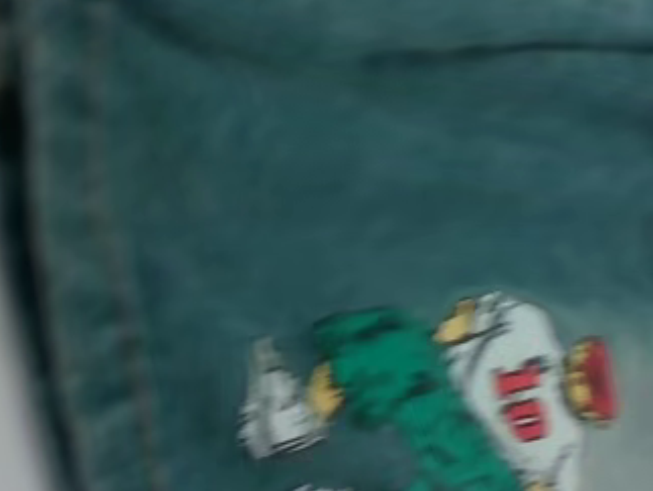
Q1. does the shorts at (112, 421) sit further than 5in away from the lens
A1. Yes

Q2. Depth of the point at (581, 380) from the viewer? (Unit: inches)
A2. 13.2in

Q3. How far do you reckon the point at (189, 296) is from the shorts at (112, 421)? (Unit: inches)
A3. 1.2in

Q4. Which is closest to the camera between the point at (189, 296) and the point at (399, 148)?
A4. The point at (189, 296)

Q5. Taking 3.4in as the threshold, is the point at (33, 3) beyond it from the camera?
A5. Yes

